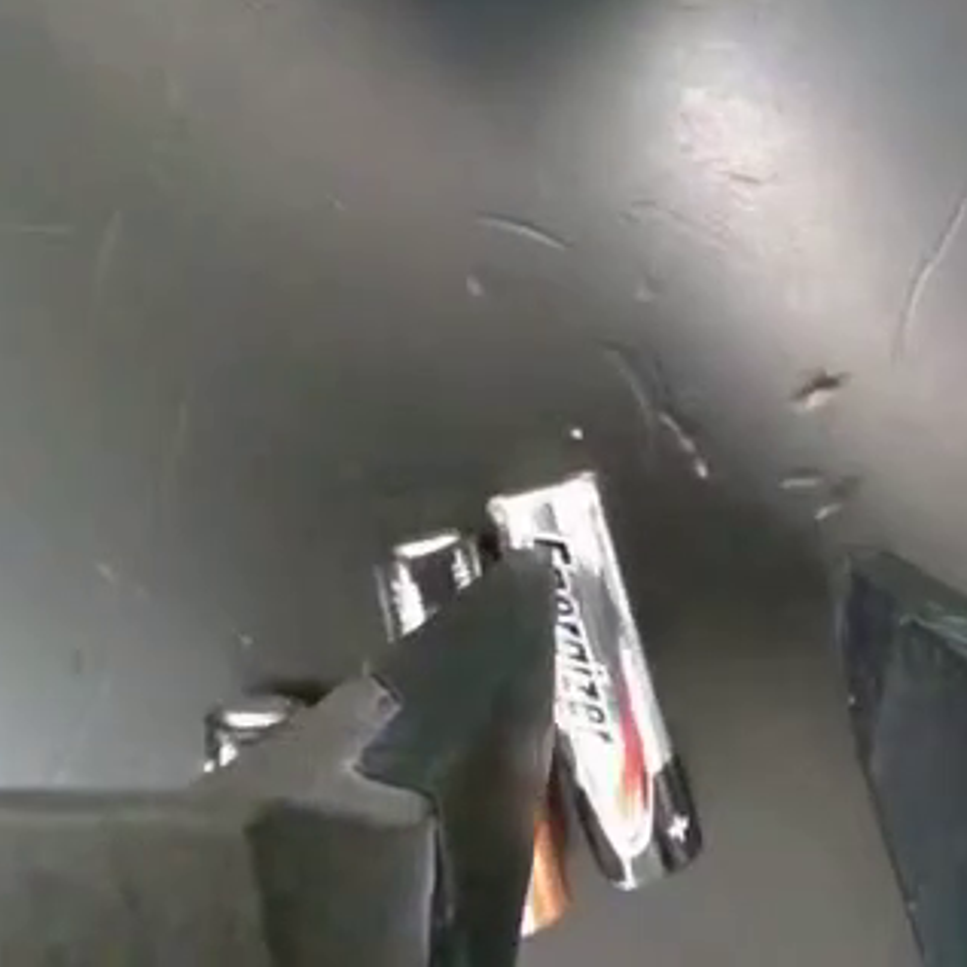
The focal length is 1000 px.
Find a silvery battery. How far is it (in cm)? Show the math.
Location: (614, 739)
Opposite edges: (539, 488), (656, 877)
Span in the image = √((656 − 539)² + (877 − 488)²) = 406 px
Actual span ≈ 4.9 cm
Distance from the camera = focal length × actual span ÷ span in the image = 1000 × 4.9 ÷ 406 = 12.1 cm
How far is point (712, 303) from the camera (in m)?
0.121
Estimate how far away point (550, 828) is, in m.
0.125
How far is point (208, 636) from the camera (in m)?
0.125
